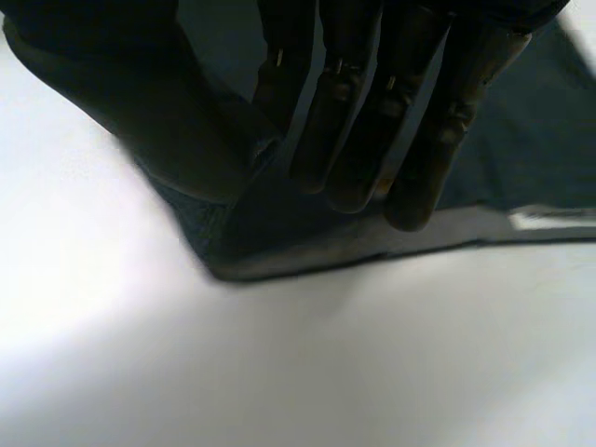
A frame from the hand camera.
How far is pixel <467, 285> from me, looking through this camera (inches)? 8.0
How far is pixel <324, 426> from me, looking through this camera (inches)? 6.3
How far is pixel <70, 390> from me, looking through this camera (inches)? 5.8
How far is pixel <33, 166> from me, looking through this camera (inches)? 7.2
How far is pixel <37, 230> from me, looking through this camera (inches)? 6.7
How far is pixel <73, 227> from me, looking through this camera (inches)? 6.9
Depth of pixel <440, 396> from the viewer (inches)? 6.9
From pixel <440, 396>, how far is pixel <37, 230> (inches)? 8.1
